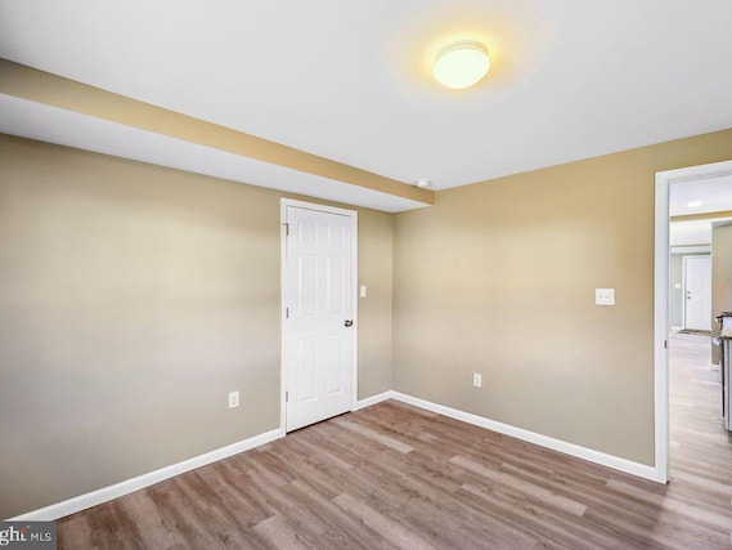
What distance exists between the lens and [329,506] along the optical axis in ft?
7.31

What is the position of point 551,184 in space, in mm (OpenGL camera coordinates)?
(1542, 746, -2922)

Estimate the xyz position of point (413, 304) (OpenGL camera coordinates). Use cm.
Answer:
(54, -33, -400)

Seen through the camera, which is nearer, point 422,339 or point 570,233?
point 570,233

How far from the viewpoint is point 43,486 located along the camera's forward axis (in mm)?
2123

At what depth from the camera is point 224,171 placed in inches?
106

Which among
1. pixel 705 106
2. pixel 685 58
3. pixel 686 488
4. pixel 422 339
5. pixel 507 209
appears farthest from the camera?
pixel 422 339

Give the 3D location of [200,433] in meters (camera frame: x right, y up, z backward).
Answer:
(-1.23, -1.18, -2.73)

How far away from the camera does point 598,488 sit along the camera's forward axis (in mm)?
2321

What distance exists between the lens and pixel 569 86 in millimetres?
1723

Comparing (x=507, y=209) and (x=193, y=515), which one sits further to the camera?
(x=507, y=209)

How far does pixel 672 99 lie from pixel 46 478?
4024 mm

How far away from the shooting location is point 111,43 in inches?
58.8

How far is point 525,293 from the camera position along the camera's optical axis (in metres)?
3.07

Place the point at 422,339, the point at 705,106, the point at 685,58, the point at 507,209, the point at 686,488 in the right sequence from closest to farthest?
the point at 685,58, the point at 705,106, the point at 686,488, the point at 507,209, the point at 422,339

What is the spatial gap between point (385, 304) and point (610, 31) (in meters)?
3.19

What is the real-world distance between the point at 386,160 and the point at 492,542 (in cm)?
257

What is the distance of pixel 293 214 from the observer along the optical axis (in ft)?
10.9

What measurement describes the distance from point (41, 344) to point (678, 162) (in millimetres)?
4122

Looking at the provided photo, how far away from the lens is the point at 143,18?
4.45ft

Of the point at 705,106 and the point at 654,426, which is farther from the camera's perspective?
the point at 654,426

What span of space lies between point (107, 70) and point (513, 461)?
3449 mm

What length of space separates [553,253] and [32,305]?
3.55m
